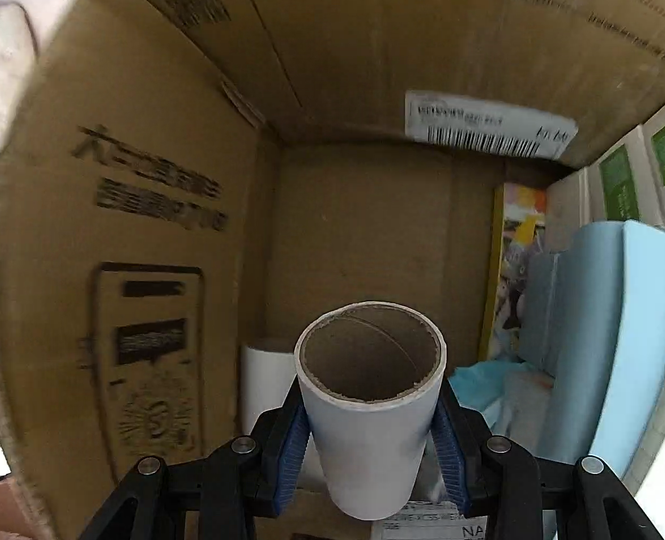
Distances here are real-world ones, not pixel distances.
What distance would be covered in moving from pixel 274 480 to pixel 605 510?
8.1 cm

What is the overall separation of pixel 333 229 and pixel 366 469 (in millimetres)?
182

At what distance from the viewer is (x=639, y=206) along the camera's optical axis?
4.26 inches

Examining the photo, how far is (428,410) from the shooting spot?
8.8 centimetres

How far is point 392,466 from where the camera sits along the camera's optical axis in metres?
0.093

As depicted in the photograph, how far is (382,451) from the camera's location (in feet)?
0.288

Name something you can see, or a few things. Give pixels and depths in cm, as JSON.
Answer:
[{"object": "white cardboard tube", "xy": [372, 447], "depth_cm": 8.7}]

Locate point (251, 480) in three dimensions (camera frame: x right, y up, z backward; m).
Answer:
(-0.021, -0.051, -0.067)

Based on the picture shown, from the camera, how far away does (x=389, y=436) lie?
0.085 meters

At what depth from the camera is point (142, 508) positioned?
4.9 centimetres

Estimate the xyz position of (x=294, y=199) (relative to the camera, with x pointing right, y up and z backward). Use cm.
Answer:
(-3.0, 5.5, -25.0)

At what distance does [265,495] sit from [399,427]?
0.043m

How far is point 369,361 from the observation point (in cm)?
12.5

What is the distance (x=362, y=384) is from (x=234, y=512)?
8.2cm

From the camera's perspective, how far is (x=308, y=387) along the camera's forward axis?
9.0 cm
